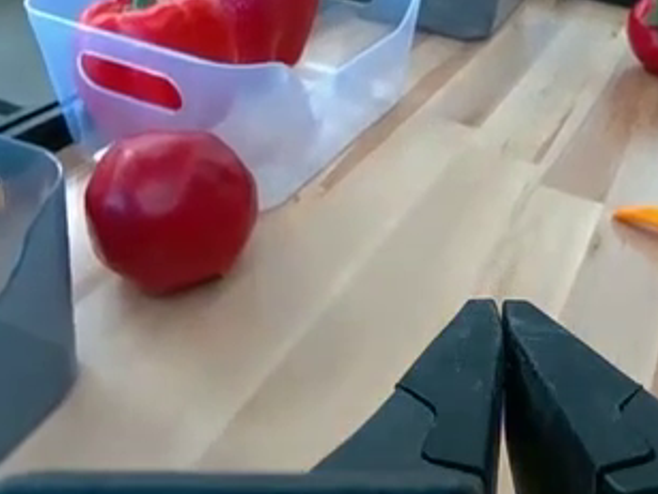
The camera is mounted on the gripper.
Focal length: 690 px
range offset the surface at (580, 73) behind the surface at (571, 390): 430 millimeters
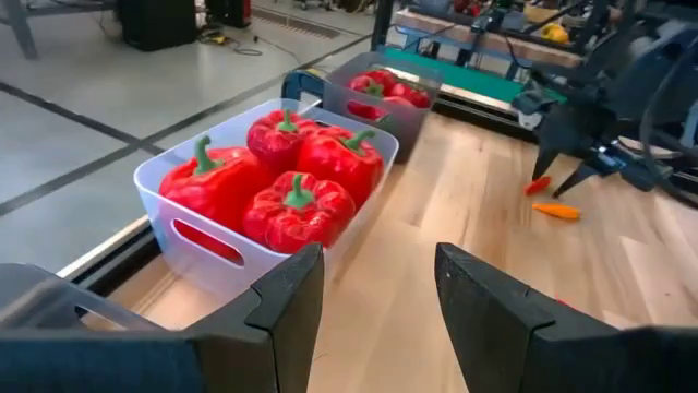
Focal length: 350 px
range offset the surface at (634, 40) behind the surface at (252, 277): 100 millimeters
